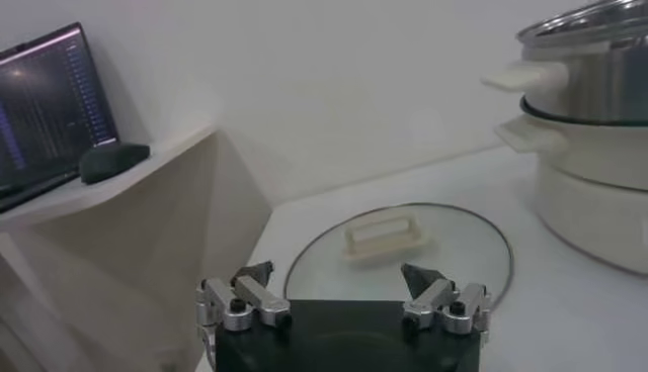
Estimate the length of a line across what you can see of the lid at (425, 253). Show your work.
True size: about 27.3 cm
Edges: (305, 249), (512, 256)
Size in pixels = sqrt((512 - 305)^2 + (256 - 249)^2) = 207 px
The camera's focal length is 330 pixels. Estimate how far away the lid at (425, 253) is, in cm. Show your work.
Depth = focal length * true size / size in pixels = 330 * 27.3 / 207 = 43.5 cm
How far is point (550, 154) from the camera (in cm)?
32.0
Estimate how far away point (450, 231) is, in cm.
44.1
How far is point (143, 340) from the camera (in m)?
0.934
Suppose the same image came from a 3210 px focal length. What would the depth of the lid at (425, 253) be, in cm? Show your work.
Depth = focal length * true size / size in pixels = 3210 * 27.3 / 207 = 423.3 cm
